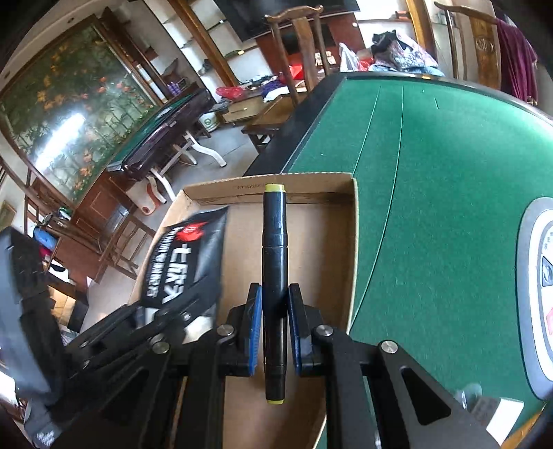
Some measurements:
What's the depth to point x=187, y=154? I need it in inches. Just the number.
80.5
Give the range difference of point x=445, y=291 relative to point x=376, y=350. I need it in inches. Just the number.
2.3
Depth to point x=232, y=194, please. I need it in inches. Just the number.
9.0
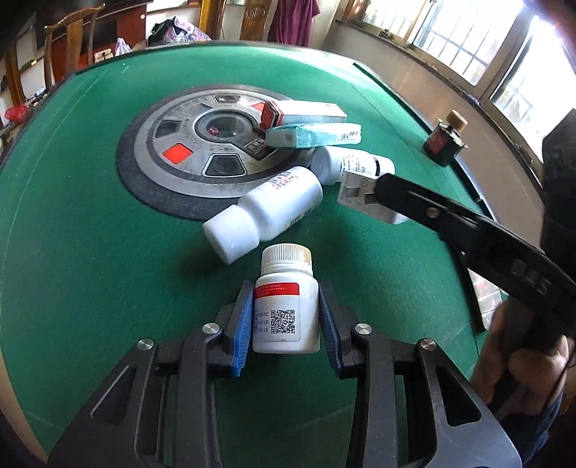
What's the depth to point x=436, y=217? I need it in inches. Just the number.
3.6
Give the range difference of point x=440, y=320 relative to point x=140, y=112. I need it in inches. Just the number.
-1.7
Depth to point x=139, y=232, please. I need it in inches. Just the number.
5.3
